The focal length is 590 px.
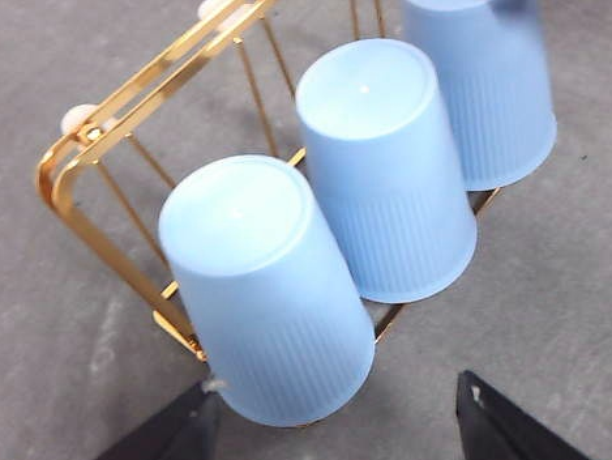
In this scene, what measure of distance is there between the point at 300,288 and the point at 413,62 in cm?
10.1

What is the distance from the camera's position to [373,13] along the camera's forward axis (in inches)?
19.06

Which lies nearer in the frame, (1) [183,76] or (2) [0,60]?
(1) [183,76]

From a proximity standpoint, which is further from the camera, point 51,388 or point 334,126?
point 51,388

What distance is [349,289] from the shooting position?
0.813ft

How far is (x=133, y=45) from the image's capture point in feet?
1.710

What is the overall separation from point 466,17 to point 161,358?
25.1cm

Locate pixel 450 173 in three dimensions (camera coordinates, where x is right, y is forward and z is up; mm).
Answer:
(63, 257, 25)

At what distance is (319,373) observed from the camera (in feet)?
0.785

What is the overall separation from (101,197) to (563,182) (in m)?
0.315

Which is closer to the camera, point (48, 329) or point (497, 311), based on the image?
point (497, 311)

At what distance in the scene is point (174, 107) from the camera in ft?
1.547

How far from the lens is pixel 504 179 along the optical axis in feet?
0.979

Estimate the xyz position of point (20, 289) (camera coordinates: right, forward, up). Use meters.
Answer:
(-0.190, 0.406, -0.040)

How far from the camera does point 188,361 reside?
353 millimetres

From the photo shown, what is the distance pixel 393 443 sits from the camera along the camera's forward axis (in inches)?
11.92

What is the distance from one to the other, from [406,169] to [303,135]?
45mm
